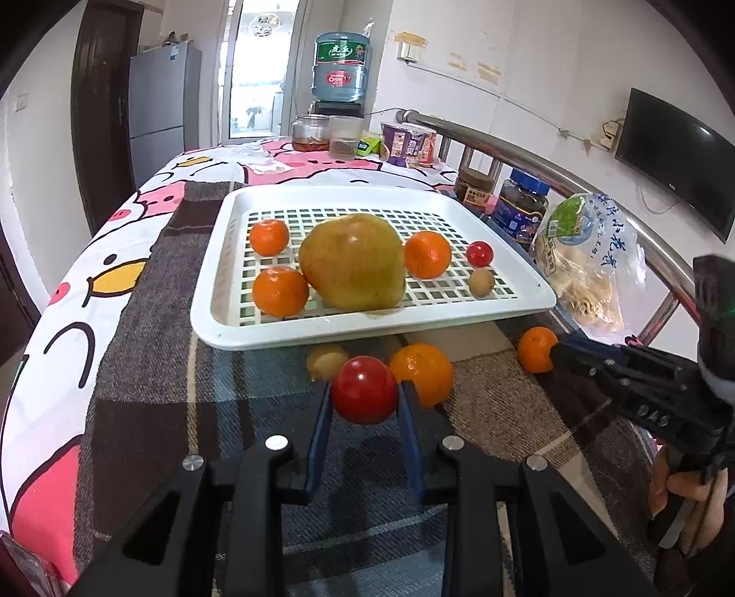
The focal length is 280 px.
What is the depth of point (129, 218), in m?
0.312
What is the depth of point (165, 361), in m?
0.163
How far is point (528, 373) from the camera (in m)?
0.205
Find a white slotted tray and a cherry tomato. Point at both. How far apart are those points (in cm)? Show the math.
White slotted tray: at (233, 270), depth: about 22.5 cm
Cherry tomato: at (363, 388), depth: about 10.7 cm
Offset across the image: about 13.2 cm
Depth offset = 22.5 - 10.7 = 11.8 cm
Total distance = sqrt(offset across the image^2 + depth offset^2) = sqrt(13.2^2 + 11.8^2) = 17.7 cm
